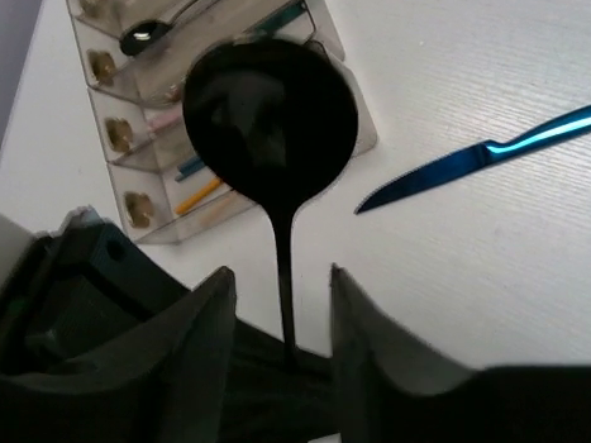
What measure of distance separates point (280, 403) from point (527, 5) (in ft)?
1.092

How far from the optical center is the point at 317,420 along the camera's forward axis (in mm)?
183

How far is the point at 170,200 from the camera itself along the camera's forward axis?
1.641ft

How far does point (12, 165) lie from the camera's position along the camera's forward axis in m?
0.631

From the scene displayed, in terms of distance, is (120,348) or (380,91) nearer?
(120,348)

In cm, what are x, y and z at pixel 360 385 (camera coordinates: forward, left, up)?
(8.0, -1.0, -2.7)

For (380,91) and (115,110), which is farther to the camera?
(115,110)

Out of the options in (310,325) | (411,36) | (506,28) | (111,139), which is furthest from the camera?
(111,139)

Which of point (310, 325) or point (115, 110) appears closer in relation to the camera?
point (310, 325)

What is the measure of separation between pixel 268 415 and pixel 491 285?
23.6 centimetres

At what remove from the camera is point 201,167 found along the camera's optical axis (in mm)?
483

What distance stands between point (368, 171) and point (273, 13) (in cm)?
17.5

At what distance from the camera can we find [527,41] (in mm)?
353

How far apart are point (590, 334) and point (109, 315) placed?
311 mm

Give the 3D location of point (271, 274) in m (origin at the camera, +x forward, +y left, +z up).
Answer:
(0.443, 0.021, -0.047)

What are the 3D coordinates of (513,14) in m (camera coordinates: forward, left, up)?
(0.358, -0.159, 0.151)

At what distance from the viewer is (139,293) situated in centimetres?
16.3

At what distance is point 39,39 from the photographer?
2.025 ft

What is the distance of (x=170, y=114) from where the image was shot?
50.6 centimetres

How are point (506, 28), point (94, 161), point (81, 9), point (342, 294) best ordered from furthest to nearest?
point (94, 161) > point (81, 9) > point (506, 28) > point (342, 294)

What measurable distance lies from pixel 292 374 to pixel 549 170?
259mm

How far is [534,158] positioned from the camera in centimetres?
34.7
